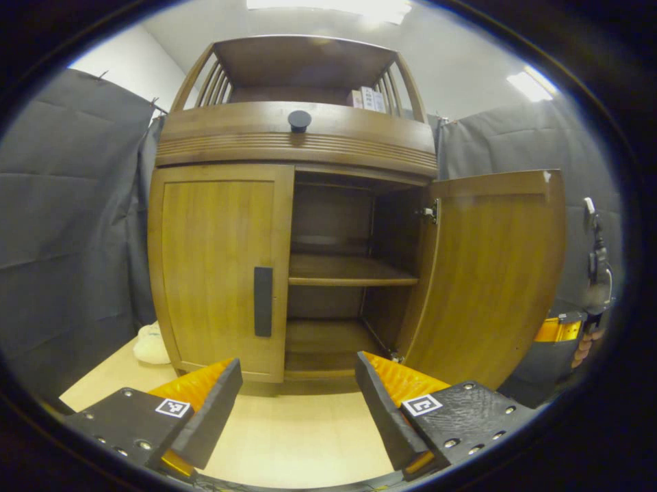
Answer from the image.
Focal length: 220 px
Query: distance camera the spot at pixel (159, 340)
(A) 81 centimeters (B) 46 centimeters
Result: B
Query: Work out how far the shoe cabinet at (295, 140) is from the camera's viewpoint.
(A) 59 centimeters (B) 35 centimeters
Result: B
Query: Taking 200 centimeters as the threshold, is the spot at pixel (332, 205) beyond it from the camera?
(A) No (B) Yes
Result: A
